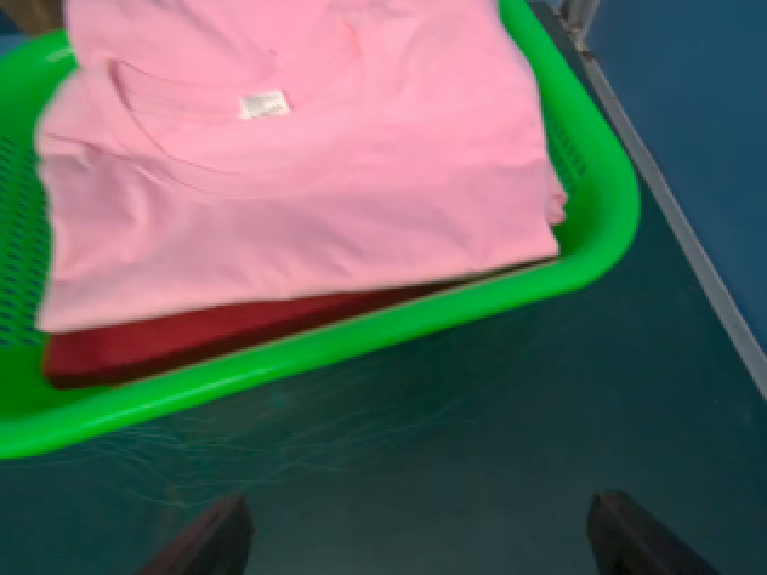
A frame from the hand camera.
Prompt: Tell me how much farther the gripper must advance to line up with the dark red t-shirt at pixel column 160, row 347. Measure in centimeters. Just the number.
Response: 13.0

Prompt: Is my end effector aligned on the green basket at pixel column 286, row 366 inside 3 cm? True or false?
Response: false

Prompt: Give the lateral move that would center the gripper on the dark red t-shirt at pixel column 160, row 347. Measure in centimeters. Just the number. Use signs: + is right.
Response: -15.5

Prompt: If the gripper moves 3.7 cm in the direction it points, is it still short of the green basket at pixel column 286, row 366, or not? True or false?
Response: true

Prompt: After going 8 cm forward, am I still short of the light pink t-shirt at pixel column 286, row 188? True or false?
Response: true

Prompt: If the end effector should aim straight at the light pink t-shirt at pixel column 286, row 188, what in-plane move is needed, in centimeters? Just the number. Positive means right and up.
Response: -8.8, 5.0

